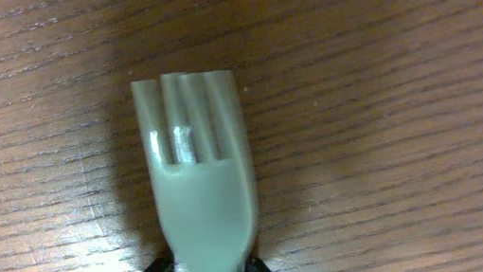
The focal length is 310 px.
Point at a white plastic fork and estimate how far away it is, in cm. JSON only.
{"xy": [200, 164], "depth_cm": 8.0}
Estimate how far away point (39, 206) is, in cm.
9.0
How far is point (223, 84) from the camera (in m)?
0.076
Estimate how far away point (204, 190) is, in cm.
8.2
